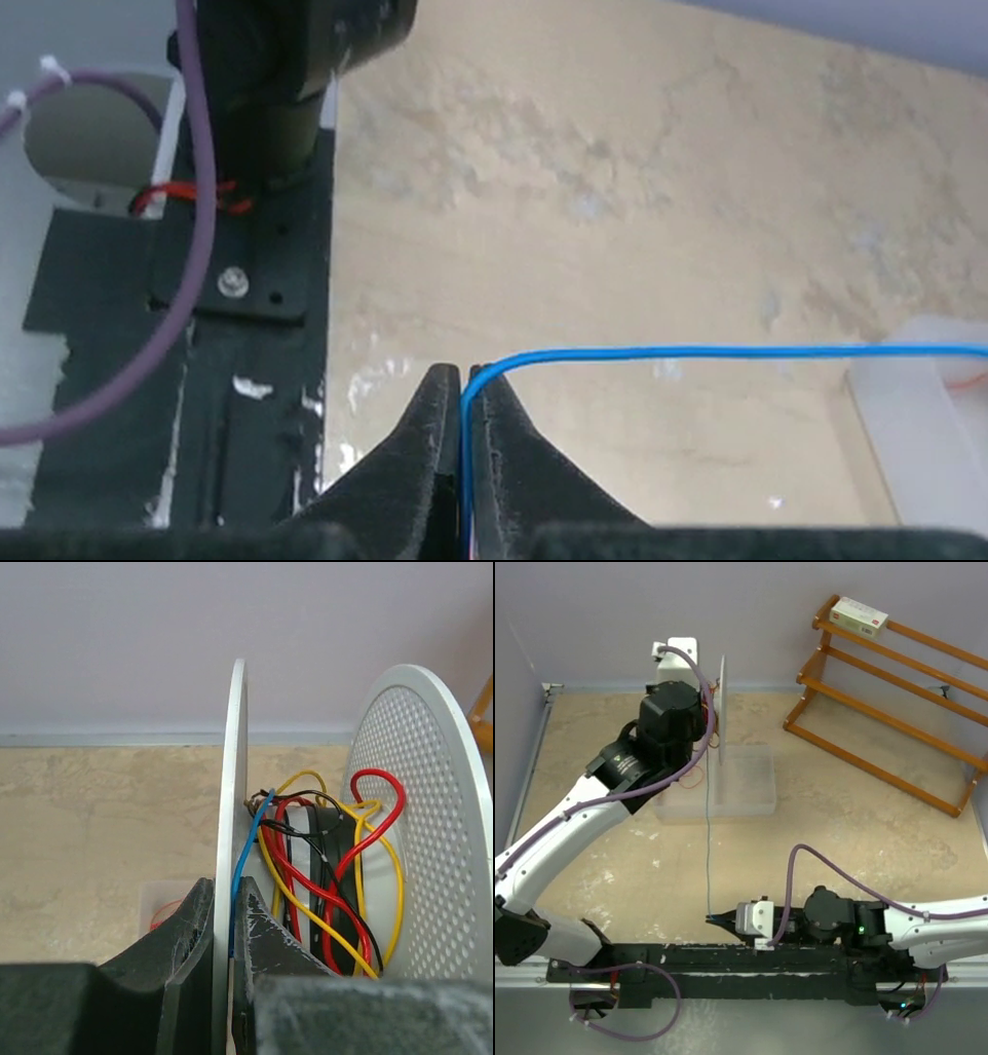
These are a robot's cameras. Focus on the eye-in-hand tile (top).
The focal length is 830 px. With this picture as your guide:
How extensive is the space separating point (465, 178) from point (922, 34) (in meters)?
0.534

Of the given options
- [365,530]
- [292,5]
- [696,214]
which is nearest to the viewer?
[365,530]

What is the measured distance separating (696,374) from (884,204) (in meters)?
0.243

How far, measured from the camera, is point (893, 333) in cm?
51.3

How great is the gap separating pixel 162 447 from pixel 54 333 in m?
0.069

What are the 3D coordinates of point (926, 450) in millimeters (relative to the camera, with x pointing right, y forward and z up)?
(218, 422, -86)

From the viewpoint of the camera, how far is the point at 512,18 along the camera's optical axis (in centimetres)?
57.8

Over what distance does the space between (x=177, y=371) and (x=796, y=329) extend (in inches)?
13.52

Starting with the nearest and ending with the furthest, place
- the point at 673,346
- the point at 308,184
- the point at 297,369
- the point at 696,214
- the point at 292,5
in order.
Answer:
the point at 292,5 < the point at 297,369 < the point at 308,184 < the point at 673,346 < the point at 696,214

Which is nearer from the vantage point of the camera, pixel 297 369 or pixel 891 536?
pixel 891 536

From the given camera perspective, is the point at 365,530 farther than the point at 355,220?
No

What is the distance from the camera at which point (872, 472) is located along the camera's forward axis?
44.6 centimetres

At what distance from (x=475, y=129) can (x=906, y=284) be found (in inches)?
11.84

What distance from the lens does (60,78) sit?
0.409 metres

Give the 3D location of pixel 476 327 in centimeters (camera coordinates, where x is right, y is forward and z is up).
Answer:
(-0.9, 41.9, -2.4)

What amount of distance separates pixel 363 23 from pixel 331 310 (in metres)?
0.137

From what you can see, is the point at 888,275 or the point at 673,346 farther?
the point at 888,275

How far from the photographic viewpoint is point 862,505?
432mm

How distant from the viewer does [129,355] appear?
13.51 inches

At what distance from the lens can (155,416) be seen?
0.334 meters

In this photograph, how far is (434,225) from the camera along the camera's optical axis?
0.449 meters

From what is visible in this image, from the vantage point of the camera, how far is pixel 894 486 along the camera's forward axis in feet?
1.438

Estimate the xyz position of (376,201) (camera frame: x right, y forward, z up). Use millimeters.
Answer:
(-63, 446, 42)
